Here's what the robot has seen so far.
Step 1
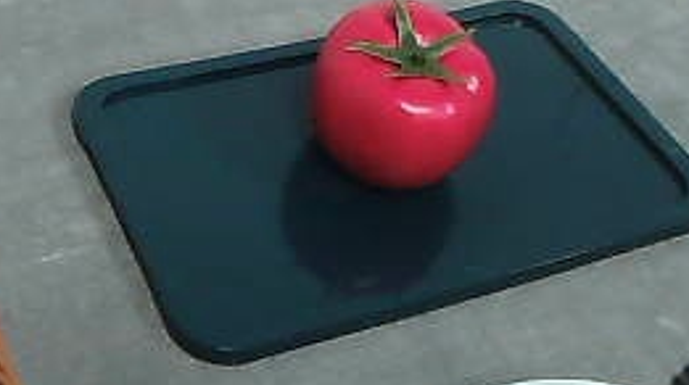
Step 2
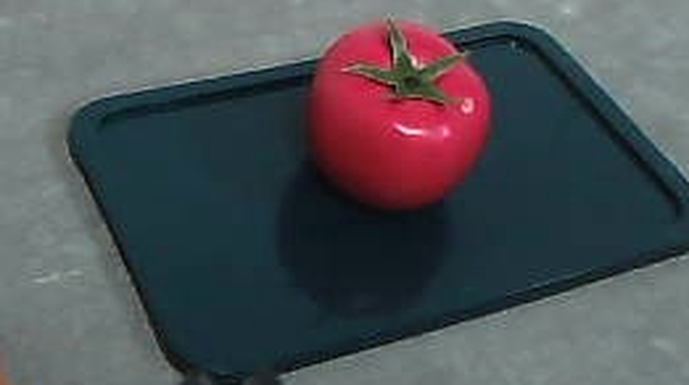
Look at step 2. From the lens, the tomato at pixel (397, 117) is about 49.7 centimetres away.
